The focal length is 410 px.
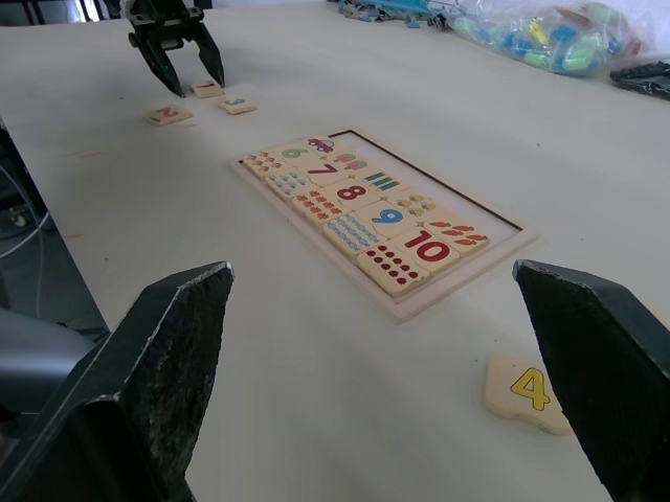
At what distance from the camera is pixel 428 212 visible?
29.5cm

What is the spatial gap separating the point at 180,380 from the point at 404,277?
184mm

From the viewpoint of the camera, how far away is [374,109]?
1.467 ft

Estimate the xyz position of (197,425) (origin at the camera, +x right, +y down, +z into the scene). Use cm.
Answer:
(-2.5, 3.3, 7.6)

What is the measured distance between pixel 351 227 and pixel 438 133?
0.635ft

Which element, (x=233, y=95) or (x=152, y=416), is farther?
(x=233, y=95)

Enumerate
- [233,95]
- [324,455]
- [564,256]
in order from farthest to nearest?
[233,95]
[564,256]
[324,455]

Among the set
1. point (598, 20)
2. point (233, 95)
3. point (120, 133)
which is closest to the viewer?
point (120, 133)

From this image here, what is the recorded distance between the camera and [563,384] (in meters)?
0.082

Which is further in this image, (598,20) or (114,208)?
(598,20)

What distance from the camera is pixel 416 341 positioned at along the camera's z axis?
209mm

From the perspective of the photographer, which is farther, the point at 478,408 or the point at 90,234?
the point at 90,234

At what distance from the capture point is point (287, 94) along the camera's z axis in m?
0.470

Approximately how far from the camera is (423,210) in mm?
297

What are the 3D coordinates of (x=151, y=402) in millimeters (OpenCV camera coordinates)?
(-27, 23, 61)

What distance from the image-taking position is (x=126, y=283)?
227 millimetres

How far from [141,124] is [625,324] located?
41.6 centimetres

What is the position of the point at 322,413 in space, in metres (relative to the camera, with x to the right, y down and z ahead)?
(-0.004, 0.071, 0.176)

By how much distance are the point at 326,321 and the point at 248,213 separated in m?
0.107

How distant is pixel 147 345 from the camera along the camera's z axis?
0.203 ft

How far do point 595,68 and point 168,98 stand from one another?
0.603 metres

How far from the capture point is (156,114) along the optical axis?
407mm
